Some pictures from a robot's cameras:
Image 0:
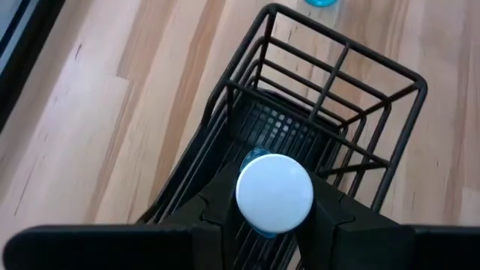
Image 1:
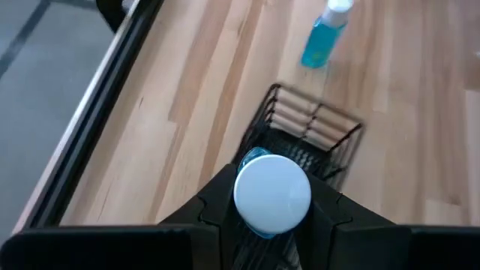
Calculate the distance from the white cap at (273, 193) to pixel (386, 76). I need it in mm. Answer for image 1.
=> My estimate is 287 mm.
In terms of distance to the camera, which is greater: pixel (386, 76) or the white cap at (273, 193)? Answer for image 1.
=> Pixel (386, 76) is more distant.
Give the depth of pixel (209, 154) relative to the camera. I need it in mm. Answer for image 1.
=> It's 266 mm away.
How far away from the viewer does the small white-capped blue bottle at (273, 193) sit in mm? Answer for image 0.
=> About 71 mm from the camera.
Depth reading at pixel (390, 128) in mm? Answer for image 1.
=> Depth: 268 mm.
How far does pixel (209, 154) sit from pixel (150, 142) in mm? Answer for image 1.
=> Somewhere around 68 mm.
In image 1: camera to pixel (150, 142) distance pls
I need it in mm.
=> Roughly 272 mm.
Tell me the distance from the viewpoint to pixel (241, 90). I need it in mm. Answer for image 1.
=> I'd say 291 mm.
